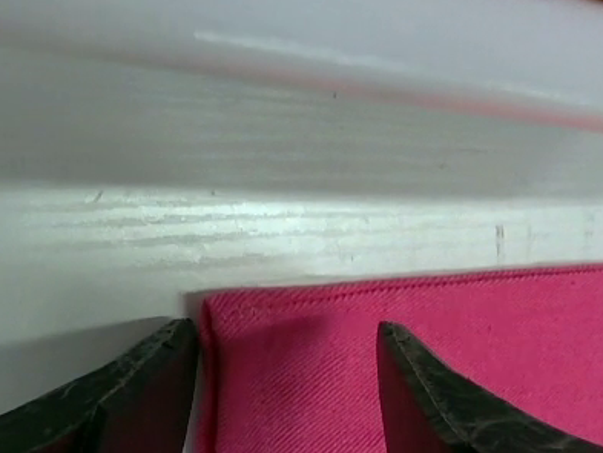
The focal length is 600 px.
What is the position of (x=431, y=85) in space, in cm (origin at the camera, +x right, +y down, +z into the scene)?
(1.2, -1.3, 5.5)

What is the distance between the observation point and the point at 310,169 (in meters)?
0.167

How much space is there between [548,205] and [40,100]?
162 mm

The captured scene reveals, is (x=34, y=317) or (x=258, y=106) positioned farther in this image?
(x=258, y=106)

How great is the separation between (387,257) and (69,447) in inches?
4.69

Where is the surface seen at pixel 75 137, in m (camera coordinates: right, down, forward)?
(-0.052, -0.020, 0.140)

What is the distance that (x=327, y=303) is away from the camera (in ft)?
0.549

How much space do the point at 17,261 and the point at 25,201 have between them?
0.013m

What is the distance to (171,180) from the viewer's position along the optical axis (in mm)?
150

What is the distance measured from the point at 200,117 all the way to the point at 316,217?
0.135 ft

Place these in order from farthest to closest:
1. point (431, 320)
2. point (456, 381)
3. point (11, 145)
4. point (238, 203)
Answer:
point (431, 320) → point (238, 203) → point (11, 145) → point (456, 381)

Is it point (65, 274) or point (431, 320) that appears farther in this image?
point (431, 320)

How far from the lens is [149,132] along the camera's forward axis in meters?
0.147

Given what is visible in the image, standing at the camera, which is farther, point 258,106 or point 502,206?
point 502,206

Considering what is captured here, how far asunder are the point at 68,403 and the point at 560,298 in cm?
17.3

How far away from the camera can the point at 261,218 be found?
161 millimetres

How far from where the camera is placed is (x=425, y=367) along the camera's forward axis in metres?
0.108

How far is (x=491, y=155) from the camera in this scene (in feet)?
0.642

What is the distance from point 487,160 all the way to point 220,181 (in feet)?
0.296

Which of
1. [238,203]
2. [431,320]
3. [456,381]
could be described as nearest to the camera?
[456,381]

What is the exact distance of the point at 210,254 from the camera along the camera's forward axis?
154 mm

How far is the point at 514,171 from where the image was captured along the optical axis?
0.658 ft

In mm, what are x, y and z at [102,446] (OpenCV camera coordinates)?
(-29, 31, 84)
